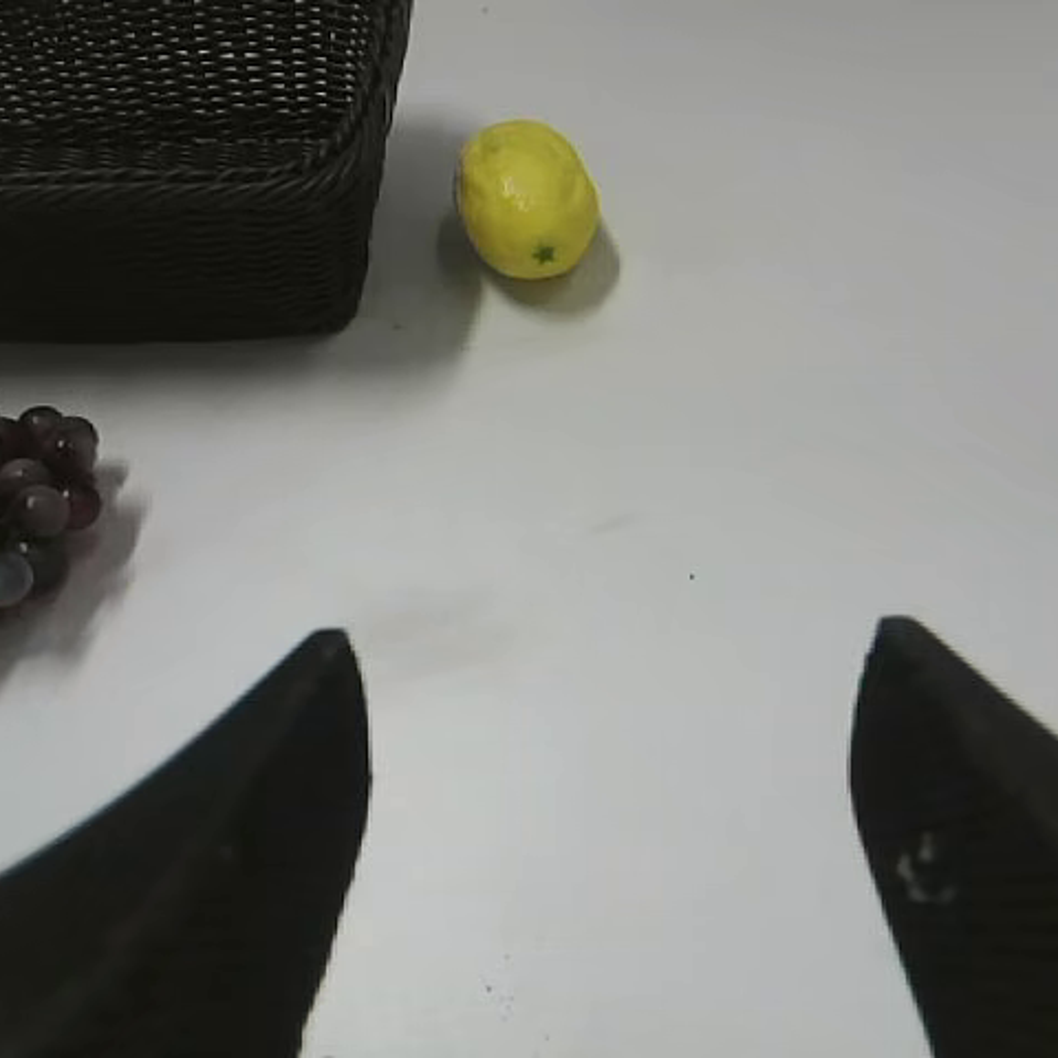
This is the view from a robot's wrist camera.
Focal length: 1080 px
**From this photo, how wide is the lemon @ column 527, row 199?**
Around 6.1 centimeters, I'd say.

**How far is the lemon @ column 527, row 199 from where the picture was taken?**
Roughly 47.3 centimeters.

